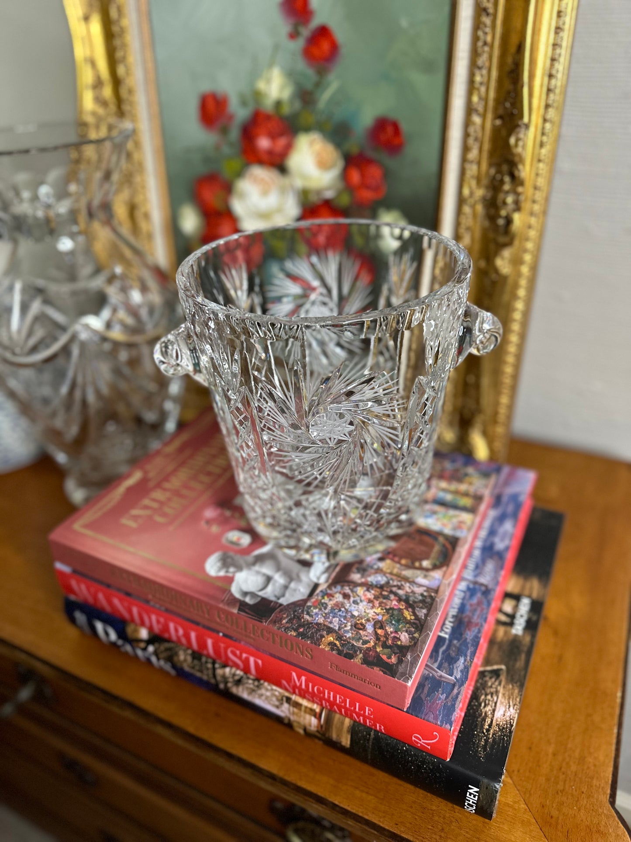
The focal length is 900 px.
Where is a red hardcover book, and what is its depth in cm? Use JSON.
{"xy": [331, 694], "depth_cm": 55.0}
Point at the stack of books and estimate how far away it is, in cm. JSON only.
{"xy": [336, 626], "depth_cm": 55.1}
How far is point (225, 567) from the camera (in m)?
0.60
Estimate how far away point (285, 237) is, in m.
0.67
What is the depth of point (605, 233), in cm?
70.0
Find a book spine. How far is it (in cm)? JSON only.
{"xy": [361, 738], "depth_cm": 55.2}
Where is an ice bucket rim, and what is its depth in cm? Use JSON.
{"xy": [335, 318], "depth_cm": 48.1}
